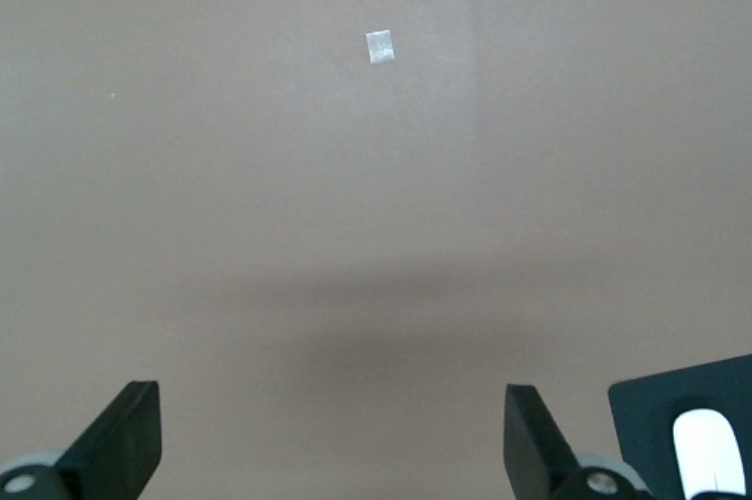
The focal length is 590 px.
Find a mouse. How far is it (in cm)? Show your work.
Location: (709, 458)
Endpoints: (677, 458), (738, 448)
Size in the image = √((738 - 677)² + (458 - 448)²) = 62 px
Real size ≈ 5.7 cm
Depth = focal length × real size / size in the image = 590 × 5.7 / 62 = 54.2 cm
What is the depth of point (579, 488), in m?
0.10
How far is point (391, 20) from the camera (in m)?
0.57
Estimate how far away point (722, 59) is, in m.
0.55
